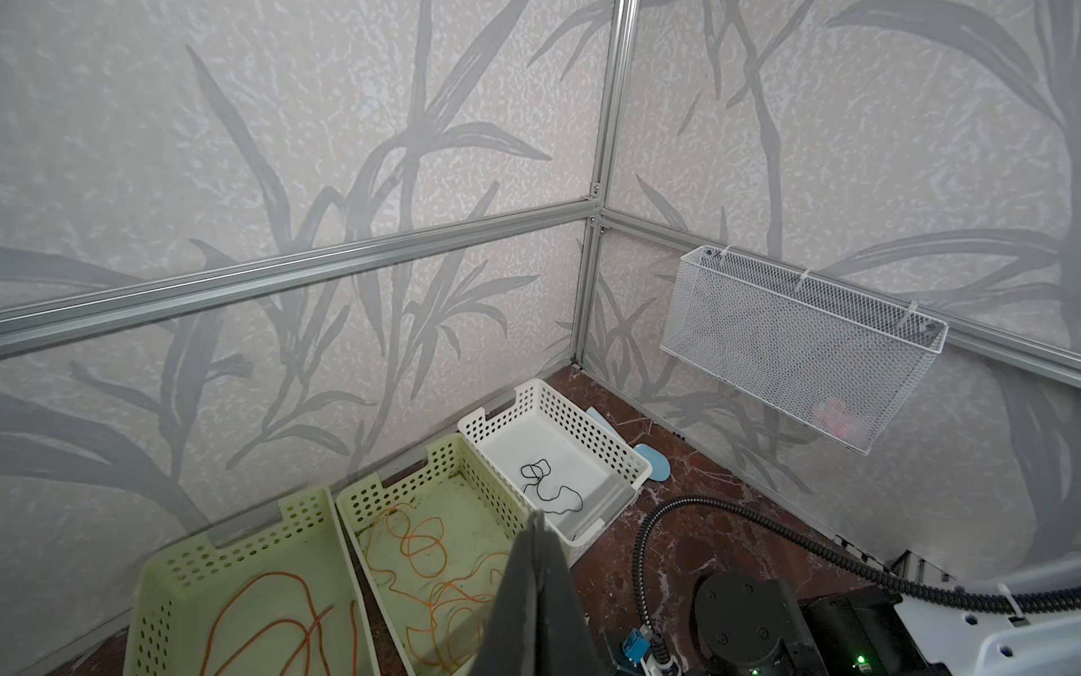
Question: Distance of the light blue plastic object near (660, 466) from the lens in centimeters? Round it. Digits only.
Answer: 73

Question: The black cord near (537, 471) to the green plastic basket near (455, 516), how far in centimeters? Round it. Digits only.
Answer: 17

